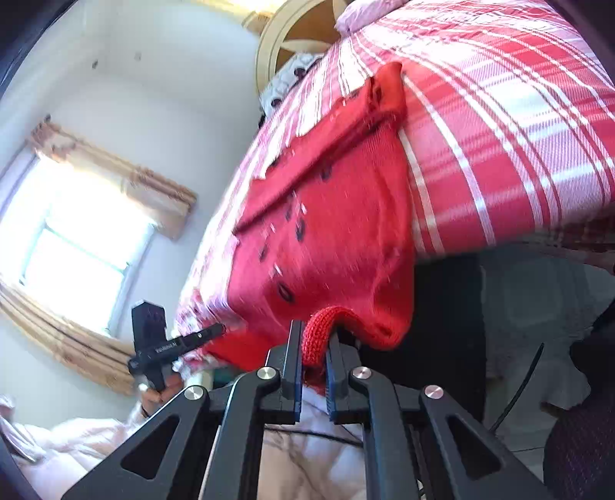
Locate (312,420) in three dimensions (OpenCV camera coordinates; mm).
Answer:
(2, 151, 195)

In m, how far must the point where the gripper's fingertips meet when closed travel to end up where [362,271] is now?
0.099

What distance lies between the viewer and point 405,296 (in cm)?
19.2

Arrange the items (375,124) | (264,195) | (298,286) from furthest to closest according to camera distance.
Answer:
(264,195), (298,286), (375,124)

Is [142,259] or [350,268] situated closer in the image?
[350,268]

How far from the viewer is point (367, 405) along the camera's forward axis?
0.066m

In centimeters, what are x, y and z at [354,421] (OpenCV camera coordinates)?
(1.5, 5.2, 6.6)

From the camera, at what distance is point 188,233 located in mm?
1670

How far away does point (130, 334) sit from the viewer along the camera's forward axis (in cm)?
121.9

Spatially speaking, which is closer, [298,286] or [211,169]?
[298,286]

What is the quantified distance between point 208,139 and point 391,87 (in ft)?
7.435

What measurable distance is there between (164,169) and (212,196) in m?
0.506

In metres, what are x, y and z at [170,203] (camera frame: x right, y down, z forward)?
(-1.028, -0.453, 1.476)

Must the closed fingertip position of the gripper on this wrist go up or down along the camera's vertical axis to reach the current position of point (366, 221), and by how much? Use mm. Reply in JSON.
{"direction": "up", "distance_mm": 76}

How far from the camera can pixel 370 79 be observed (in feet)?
0.764

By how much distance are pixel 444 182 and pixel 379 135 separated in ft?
0.324

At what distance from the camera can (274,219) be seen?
0.373 m

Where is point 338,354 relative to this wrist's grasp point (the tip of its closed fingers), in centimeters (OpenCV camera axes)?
(1.0, 0.0, -3.8)

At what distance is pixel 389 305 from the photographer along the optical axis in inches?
7.63

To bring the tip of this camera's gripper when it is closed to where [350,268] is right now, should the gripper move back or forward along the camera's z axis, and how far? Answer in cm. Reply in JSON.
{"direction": "forward", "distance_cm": 9.1}

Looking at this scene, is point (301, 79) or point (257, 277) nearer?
point (257, 277)

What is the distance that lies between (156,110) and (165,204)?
1.171 metres

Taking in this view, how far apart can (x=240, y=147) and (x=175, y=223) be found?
1135mm

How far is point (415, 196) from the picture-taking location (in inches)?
6.99

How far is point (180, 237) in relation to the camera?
162.9 centimetres

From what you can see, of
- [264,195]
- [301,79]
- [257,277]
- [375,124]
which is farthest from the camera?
[301,79]

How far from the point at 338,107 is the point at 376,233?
0.325 metres
